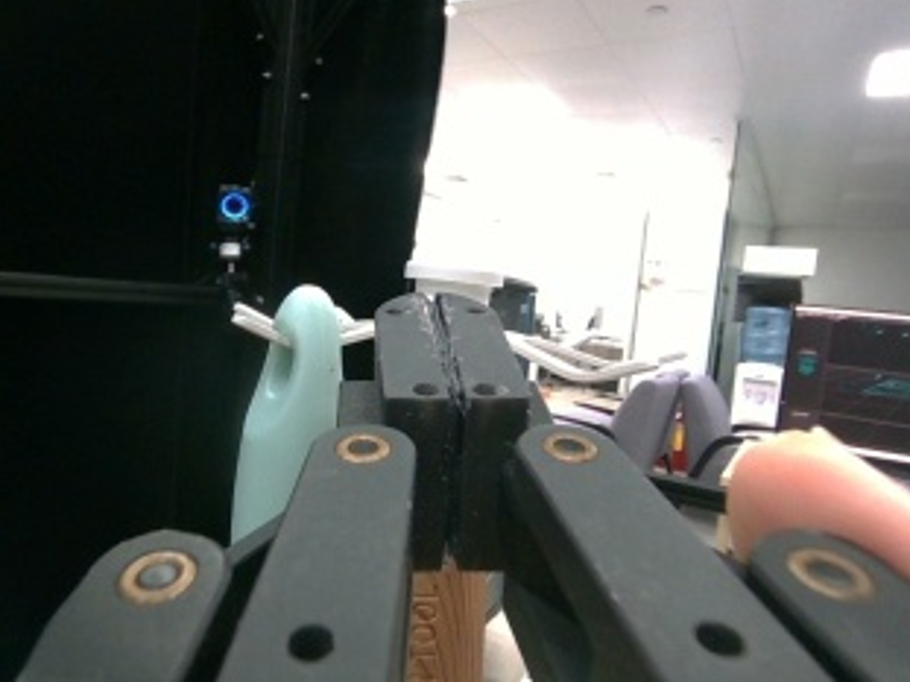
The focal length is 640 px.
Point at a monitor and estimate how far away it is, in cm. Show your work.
Pixel: (896, 379)
Edge pixels: (893, 461), (906, 313)
Size in pixels = √((906 - 893)² + (461 - 313)²) = 149 px
Physical size ≈ 34.2 cm
Distance = focal length · physical size / size in pixels = 640 · 34.2 / 149 = 146.9 cm
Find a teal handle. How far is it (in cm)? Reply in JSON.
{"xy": [294, 411], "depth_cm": 11.9}
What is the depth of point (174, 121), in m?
1.267
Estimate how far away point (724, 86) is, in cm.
374.8
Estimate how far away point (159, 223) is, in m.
1.262
